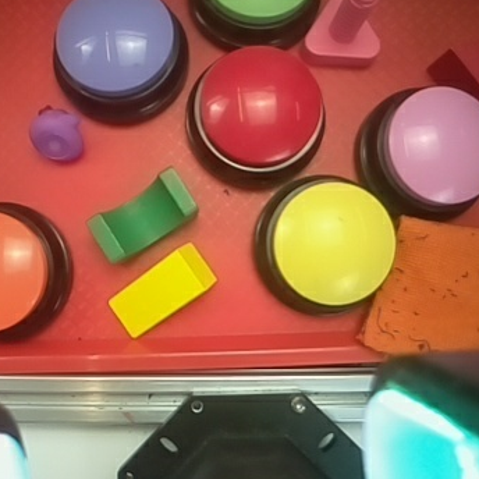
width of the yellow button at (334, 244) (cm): 7.0
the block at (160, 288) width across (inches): 1.1
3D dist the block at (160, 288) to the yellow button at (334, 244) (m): 0.104
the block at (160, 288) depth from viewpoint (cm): 27.5
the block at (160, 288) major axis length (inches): 2.5
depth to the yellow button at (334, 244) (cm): 25.6
